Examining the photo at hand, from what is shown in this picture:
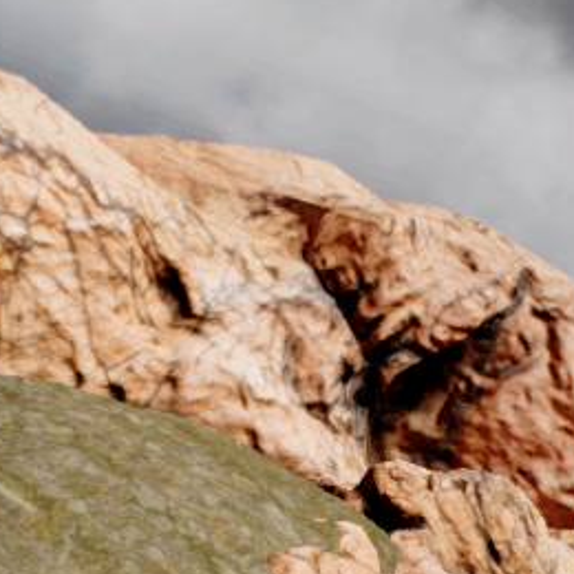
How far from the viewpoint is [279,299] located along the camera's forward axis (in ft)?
125

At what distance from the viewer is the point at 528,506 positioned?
29084mm

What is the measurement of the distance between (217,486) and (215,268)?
49.6ft

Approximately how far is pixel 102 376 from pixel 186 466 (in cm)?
770

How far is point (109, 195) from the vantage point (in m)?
32.1

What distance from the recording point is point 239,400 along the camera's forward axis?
106 feet

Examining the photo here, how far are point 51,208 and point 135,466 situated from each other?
475 inches

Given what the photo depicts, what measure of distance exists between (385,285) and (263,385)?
933cm

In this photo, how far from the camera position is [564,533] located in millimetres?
32467

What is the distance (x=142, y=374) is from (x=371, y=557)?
13.3 m

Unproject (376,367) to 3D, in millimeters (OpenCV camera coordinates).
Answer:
(4927, 4461, 37907)

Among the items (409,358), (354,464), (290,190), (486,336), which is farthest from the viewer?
(290,190)

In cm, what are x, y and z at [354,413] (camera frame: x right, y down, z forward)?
(368, 690, 3733)

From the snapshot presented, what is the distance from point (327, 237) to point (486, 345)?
11247 mm

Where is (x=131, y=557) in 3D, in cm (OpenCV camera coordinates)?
(-383, 677, 1740)

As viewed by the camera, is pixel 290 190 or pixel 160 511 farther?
pixel 290 190

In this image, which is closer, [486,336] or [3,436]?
[3,436]

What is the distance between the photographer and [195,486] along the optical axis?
2239 cm

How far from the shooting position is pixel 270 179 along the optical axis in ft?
160

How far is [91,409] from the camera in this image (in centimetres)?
2611

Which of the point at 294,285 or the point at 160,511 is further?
the point at 294,285

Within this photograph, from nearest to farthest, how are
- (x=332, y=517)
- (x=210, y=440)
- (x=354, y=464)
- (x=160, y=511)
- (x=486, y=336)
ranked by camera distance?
(x=160, y=511) < (x=332, y=517) < (x=210, y=440) < (x=354, y=464) < (x=486, y=336)

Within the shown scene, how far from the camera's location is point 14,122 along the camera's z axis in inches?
1191
